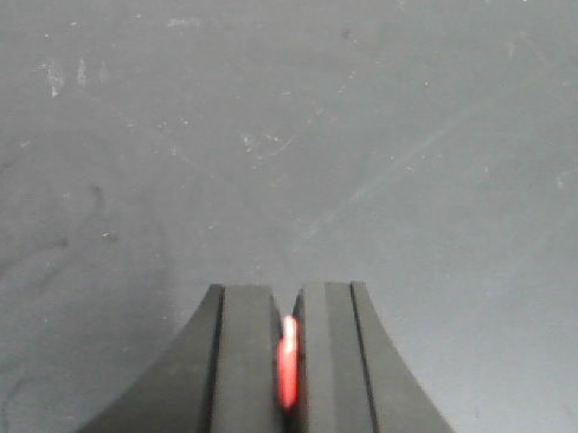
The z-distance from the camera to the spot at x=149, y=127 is 24.4 centimeters.
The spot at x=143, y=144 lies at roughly 24.1 centimeters from the camera.
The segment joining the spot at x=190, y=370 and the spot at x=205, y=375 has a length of 0.3 centimeters.
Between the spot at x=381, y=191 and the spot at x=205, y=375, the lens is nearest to the spot at x=205, y=375.
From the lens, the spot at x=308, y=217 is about 23.6 centimeters away.
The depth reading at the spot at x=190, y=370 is 8.4 centimeters.
